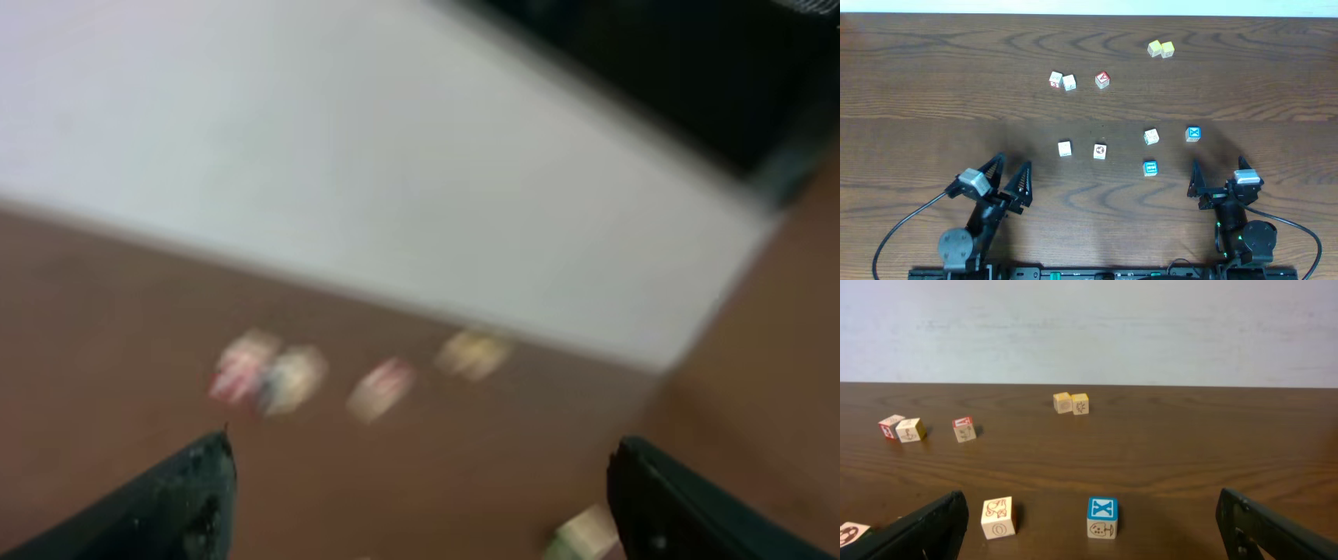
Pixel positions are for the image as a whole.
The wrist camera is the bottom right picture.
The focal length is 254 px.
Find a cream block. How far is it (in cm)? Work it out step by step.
Location: (998, 518)
Endpoints: (995, 499), (999, 538)
Size in the image = √((999 - 995)² + (538 - 499)²) = 39 px
Real size ≈ 4.0 cm
Depth = focal length · real size / size in the image = 254 · 4.0 / 39 = 26.1 cm
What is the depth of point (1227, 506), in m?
0.09
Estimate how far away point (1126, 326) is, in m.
0.53
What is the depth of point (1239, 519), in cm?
8.1
